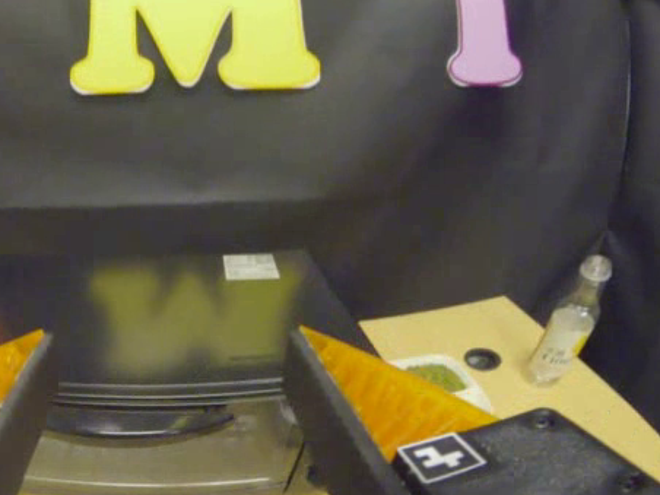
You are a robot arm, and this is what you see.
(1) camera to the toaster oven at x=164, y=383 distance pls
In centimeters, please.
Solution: 26.8 centimeters
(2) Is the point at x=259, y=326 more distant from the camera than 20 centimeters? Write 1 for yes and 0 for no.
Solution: 1
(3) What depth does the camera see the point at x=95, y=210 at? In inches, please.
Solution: 22.5 inches
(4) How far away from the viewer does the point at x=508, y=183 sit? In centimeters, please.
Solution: 80.5 centimeters
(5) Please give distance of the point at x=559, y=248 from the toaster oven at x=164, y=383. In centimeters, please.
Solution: 90.5 centimeters
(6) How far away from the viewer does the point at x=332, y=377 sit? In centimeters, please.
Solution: 12.7 centimeters
